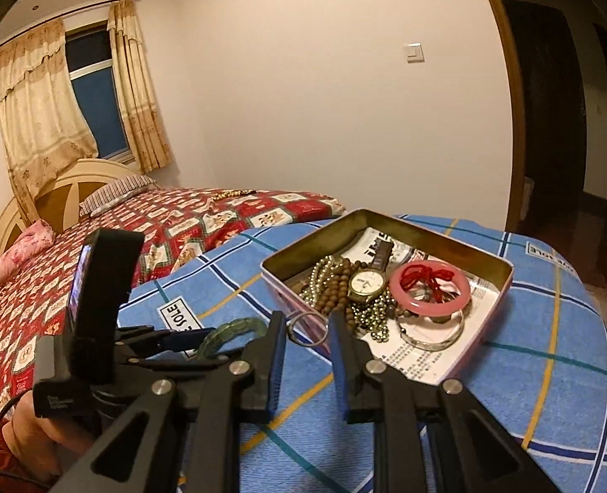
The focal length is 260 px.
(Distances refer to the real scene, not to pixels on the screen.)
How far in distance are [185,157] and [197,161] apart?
0.14 metres

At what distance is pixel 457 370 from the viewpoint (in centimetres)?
12.2

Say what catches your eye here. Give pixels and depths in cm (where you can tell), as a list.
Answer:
- pink Genji tin (494, 261): 18.2 cm
- dark doorway (561, 115)
- small metal ring (308, 331)
- bracelet (236, 327)
- watch (367, 282): 22.8 cm
- pink bangle (429, 290)

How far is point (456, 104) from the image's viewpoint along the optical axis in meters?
0.87

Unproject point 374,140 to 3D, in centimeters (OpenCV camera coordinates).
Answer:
(37.6, -56.2, 123.9)

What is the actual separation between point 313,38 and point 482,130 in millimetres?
1008

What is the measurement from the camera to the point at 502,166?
2.826ft

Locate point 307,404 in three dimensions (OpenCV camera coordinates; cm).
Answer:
(0.3, 11.2, 15.6)

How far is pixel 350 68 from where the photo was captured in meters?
1.09

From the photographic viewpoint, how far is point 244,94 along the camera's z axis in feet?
5.29

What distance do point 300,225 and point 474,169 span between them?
41.23 inches

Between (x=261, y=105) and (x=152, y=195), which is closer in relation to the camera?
(x=152, y=195)

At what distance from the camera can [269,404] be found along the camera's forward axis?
64 mm

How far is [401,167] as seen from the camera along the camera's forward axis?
1220 millimetres

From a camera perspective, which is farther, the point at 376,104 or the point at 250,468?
the point at 376,104

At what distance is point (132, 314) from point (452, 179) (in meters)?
1.31

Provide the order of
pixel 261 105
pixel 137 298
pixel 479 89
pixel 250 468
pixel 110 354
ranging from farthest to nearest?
pixel 261 105 → pixel 479 89 → pixel 137 298 → pixel 250 468 → pixel 110 354

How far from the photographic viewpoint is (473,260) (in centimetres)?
20.3
